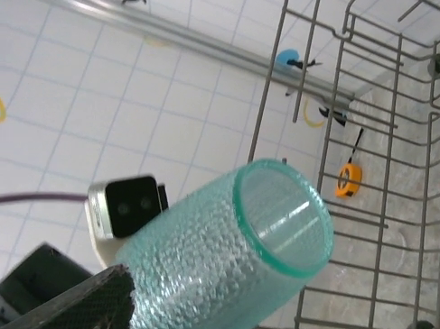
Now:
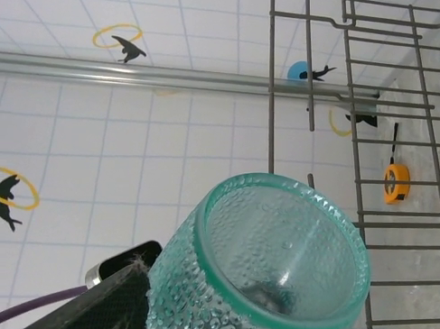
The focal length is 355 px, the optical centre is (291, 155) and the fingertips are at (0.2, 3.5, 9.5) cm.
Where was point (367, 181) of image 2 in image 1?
[327, 174]
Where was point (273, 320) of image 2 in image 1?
[273, 258]
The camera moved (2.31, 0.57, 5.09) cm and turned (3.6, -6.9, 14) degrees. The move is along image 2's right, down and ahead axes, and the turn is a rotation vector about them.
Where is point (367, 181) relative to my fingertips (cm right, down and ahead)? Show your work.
Same point in image 1: (327, 174)
Lens distortion: small, but there's too little parallax to triangulate reliably
Depth ~ 31.7 cm
Right of the camera = (x - centre x) * depth / focal length = (367 - 291) * 31.7 / 355 = 6.8 cm
Down from the camera = (y - centre y) * depth / focal length = (181 - 155) * 31.7 / 355 = 2.3 cm
Offset = (right, down, depth) - fingertips = (6.8, 2.3, 31.7) - (0.2, 3.5, 9.5) = (6.6, -1.2, 22.2) cm
Between the fingers? no
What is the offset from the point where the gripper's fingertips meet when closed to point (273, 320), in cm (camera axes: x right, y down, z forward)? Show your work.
Same point in image 1: (273, 258)
Lens distortion: small
Corrected for the turn = (273, 258) rotated by (-3.6, 6.9, -14) degrees = (344, 279)
Disparity in x = 344 - 273 = 71 px
Pixels from centre = 344 - 291 = 53 px
Depth = (focal length * move right - pixels from centre * move ahead) / disparity = (355 * 2.31 - 53 * 5.09) / 71 = (820.05 - 269.77) / 71 = 550.28 / 71 = 7.8 cm
Right of the camera = (x - centre x) * depth / focal length = (273 - 291) * 7.8 / 355 = -0.4 cm
Down from the camera = (y - centre y) * depth / focal length = (320 - 155) * 7.8 / 355 = 3.6 cm
Offset = (right, down, depth) - fingertips = (-0.4, 3.6, 7.8) - (0.2, 3.5, 9.5) = (-0.6, 0.1, -1.7) cm
Between the fingers? yes
